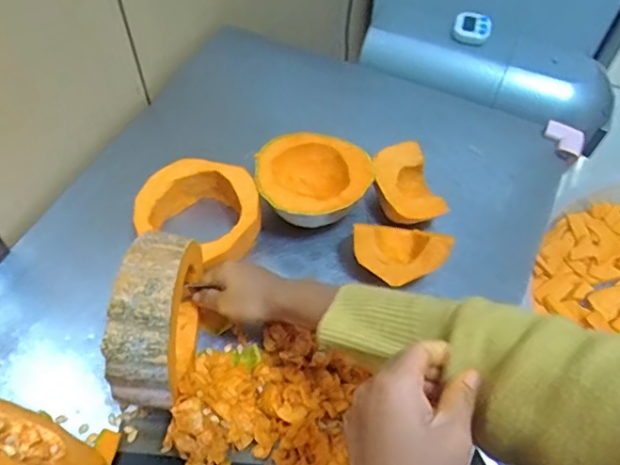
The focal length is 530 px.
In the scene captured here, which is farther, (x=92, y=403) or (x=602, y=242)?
(x=602, y=242)

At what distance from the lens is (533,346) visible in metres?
0.316

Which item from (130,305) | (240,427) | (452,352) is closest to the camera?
(452,352)

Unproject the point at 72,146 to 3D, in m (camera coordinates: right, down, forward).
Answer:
(-0.335, -0.122, 0.727)

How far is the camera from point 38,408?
1.817 ft

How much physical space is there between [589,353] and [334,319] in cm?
18.1

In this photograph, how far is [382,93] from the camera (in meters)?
0.891

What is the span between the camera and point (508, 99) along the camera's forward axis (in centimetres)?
97.4

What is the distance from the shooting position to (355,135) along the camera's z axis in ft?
3.154

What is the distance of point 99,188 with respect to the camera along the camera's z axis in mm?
741

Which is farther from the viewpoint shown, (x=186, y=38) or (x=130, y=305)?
(x=186, y=38)

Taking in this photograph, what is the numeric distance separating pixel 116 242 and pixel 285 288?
289 millimetres

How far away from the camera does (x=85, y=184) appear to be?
2.448 feet

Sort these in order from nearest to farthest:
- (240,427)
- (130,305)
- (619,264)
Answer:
1. (130,305)
2. (240,427)
3. (619,264)

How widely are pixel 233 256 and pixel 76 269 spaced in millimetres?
206

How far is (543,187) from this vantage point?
0.775 metres

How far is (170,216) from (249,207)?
0.113 metres

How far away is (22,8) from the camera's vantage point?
2.003 feet

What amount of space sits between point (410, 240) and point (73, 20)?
50.6 cm

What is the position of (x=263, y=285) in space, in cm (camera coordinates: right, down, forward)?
(-4.6, 5.2, 51.7)

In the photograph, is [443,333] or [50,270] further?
[50,270]

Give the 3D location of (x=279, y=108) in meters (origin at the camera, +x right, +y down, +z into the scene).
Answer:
(-0.059, -0.242, 1.031)

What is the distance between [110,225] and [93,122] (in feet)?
0.538
